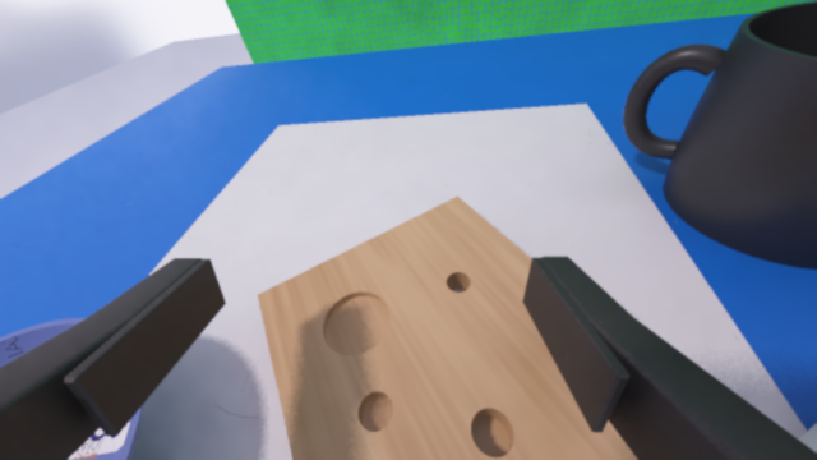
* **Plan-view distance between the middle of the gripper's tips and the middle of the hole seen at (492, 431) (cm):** 4.5
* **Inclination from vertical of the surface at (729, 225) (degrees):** 8
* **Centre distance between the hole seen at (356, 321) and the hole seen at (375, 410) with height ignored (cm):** 3.2
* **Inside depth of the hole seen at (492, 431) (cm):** 1.0
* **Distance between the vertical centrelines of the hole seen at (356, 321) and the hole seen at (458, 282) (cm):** 4.3
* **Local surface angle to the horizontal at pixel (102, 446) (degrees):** 0
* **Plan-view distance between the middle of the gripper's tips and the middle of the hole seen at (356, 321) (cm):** 1.5
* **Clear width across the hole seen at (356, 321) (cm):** 2.6
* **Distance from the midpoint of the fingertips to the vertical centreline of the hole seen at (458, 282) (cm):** 3.3
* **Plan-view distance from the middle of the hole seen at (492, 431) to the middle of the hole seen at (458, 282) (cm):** 5.1
